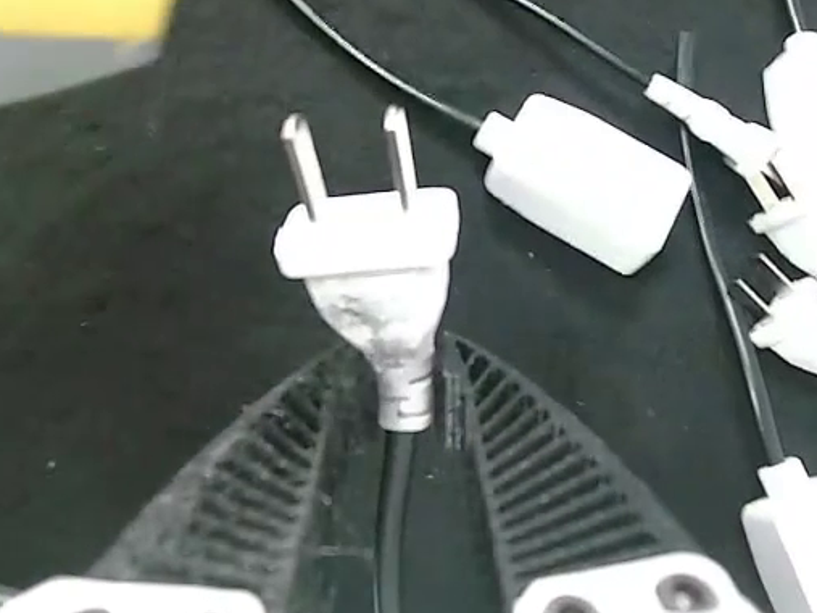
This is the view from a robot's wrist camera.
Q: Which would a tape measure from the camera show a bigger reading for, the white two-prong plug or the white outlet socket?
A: the white outlet socket
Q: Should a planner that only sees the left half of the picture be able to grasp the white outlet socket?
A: no
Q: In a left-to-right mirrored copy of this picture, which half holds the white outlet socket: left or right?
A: left
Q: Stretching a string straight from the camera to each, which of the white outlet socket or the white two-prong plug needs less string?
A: the white two-prong plug
